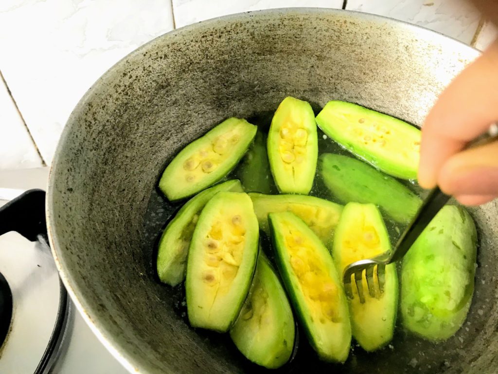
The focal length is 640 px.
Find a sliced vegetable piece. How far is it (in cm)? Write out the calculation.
Pixel: (311, 285)
Opposite edges: (283, 212), (343, 361)
Size in pixels = sqrt((343 - 283)^2 + (361 - 212)^2) = 161 px
Physical size ≈ 10.6 cm
Distance from the camera = focal length * physical size / size in pixels = 640 * 10.6 / 161 = 42.1 cm
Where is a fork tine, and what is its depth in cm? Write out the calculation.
Pixel: (359, 285)
Opposite edges: (358, 271), (362, 303)
Size in pixels = sqrt((362 - 358)^2 + (303 - 271)^2) = 32 px
Physical size ≈ 2.1 cm
Distance from the camera = focal length * physical size / size in pixels = 640 * 2.1 / 32 = 42.0 cm
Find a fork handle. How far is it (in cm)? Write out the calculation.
Pixel: (420, 222)
Opposite edges: (391, 262), (442, 192)
Size in pixels = sqrt((442 - 391)^2 + (262 - 192)^2) = 87 px
Physical size ≈ 5.0 cm
Distance from the camera = focal length * physical size / size in pixels = 640 * 5.0 / 87 = 36.8 cm
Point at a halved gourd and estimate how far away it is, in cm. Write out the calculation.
Pixel: (362, 246)
Opposite edges: (355, 202), (378, 348)
Size in pixels = sqrt((378 - 355)^2 + (348 - 202)^2) = 148 px
Physical size ≈ 10.0 cm
Distance from the camera = focal length * physical size / size in pixels = 640 * 10.0 / 148 = 43.2 cm
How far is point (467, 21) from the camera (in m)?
0.51
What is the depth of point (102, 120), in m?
0.41
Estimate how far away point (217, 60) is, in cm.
45.3
